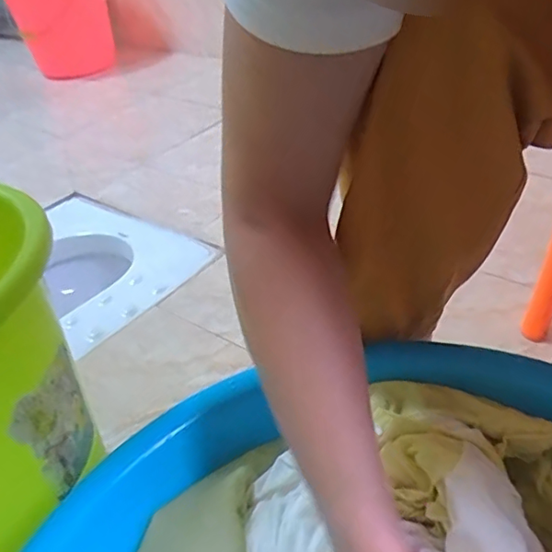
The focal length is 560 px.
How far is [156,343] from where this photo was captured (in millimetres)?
758

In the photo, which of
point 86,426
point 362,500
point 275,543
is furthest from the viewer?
point 86,426

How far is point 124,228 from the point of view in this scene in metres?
1.017

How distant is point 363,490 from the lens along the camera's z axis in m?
0.295

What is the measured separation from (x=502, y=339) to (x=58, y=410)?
0.501 meters

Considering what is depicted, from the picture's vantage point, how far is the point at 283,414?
30.4 centimetres

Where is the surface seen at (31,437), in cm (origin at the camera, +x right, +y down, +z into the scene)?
(-17.8, 11.8, 40.7)

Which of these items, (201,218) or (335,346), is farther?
(201,218)

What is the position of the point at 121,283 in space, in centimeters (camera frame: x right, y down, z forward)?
(-24.2, 1.3, 87.9)

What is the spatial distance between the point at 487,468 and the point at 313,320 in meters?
0.161

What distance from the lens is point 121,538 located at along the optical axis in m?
0.392

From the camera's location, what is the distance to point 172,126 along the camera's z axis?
1470 millimetres

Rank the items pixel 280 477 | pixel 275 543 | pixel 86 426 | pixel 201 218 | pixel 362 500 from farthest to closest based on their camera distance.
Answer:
1. pixel 201 218
2. pixel 86 426
3. pixel 280 477
4. pixel 275 543
5. pixel 362 500

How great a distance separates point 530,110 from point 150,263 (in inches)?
28.20

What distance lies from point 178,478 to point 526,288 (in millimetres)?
533

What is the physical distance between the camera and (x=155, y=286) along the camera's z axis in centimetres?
87.0

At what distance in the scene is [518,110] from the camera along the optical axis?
29.3 cm

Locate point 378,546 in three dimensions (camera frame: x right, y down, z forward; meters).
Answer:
(0.053, 0.140, 0.284)

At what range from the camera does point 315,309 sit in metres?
0.317

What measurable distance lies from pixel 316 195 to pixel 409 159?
5.9cm

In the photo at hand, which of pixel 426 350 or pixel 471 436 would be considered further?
pixel 426 350

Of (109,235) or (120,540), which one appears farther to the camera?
(109,235)

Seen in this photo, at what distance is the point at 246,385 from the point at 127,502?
120mm
